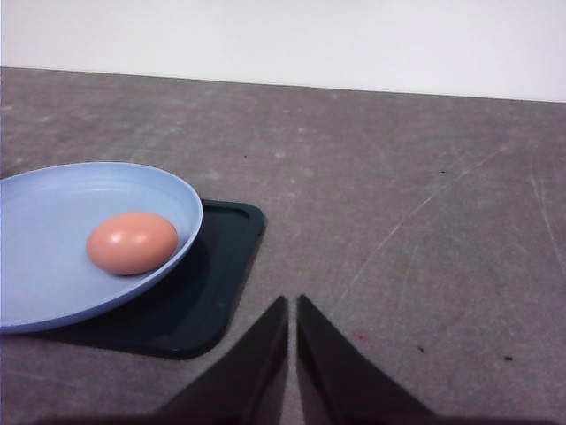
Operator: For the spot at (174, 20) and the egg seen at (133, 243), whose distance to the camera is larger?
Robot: The spot at (174, 20).
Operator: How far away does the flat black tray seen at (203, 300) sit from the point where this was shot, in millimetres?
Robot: 273 millimetres.
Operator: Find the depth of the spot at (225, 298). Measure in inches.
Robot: It's 11 inches away.
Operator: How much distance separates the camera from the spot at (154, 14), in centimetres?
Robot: 67 centimetres.
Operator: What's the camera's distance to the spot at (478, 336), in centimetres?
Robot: Depth: 26 centimetres.
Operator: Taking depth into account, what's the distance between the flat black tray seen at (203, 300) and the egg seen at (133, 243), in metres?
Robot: Around 0.06 metres, point to point.
